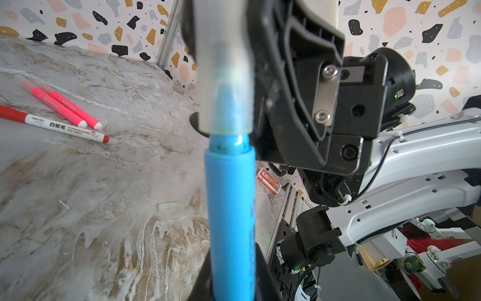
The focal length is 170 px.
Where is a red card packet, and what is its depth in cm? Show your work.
Location: (264, 178)
Endpoints: (258, 172), (278, 192)
Span in the image = sqrt((278 - 258)**2 + (192 - 172)**2) = 28 px
Physical span ~ 9.0 cm
Depth = focal length * physical span / span in the image = 170 * 9.0 / 28 = 54.6 cm
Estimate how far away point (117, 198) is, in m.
0.279
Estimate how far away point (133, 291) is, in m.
0.219
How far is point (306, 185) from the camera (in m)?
0.208
